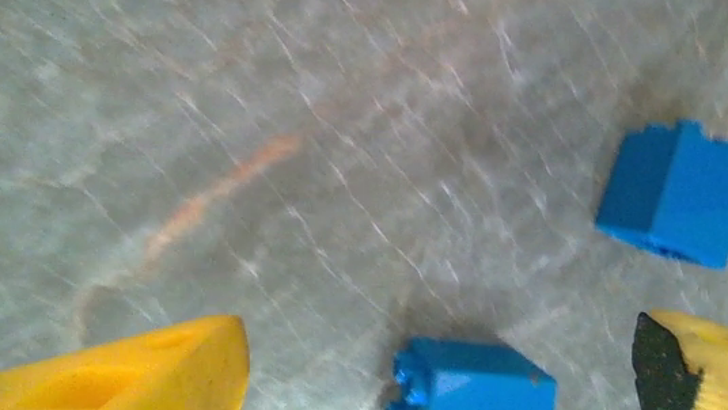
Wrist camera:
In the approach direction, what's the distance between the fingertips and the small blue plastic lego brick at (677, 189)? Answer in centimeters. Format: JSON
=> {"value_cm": 8.0}
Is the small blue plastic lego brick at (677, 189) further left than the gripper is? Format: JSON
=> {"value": false}
